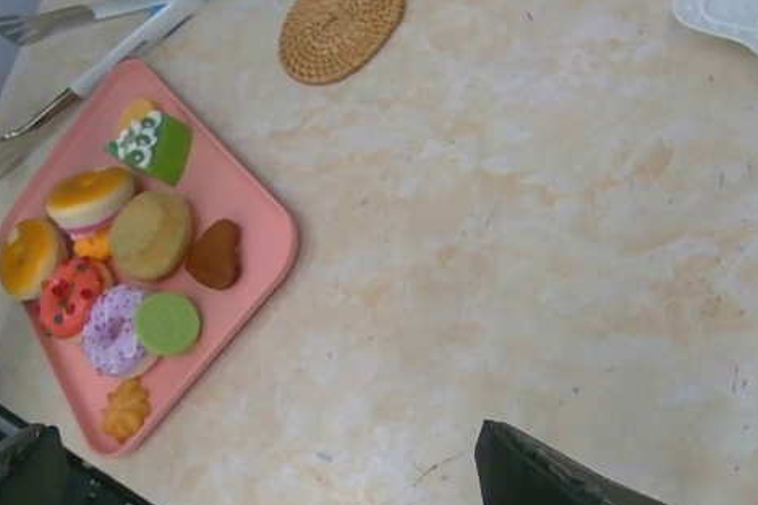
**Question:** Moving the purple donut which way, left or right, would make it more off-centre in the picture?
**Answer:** left

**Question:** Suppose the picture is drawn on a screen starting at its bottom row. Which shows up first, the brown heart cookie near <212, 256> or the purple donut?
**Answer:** the purple donut

